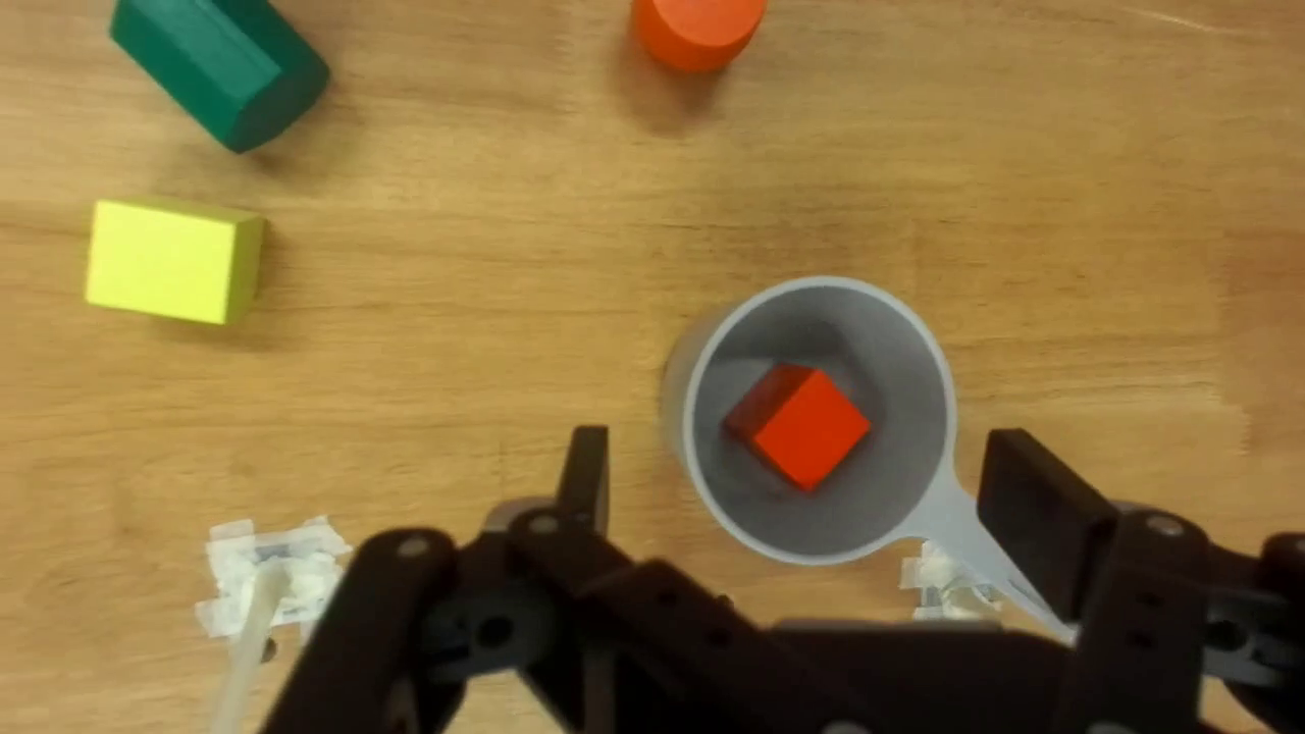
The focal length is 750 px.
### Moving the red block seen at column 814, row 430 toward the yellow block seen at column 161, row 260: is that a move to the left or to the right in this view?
left

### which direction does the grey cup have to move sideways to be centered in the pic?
left

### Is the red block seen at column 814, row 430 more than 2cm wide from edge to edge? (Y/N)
Y

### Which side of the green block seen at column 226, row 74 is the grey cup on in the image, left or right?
right

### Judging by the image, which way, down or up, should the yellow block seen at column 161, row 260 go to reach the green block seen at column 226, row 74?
up

